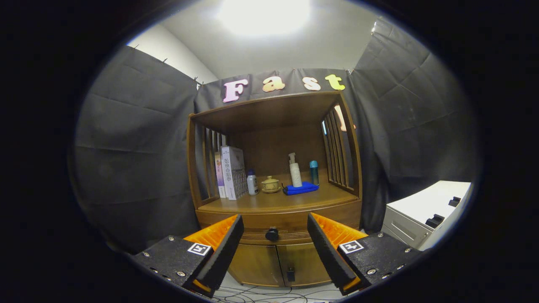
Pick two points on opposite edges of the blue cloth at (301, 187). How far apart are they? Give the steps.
Real size ≈ 13.6 cm
Opposite edges: (283, 191), (315, 185)
Apparent size = √((315 - 283)² + (191 - 185)²) = 33 px
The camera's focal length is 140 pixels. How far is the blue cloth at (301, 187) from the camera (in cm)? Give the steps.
Distance = focal length · real size / apparent size = 140 · 13.6 / 33 = 57.7 cm
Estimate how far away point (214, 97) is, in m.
1.307
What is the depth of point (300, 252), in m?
0.327
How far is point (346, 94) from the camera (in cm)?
119.1
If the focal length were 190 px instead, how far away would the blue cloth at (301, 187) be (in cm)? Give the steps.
Distance = focal length · real size / apparent size = 190 · 13.6 / 33 = 78.3 cm
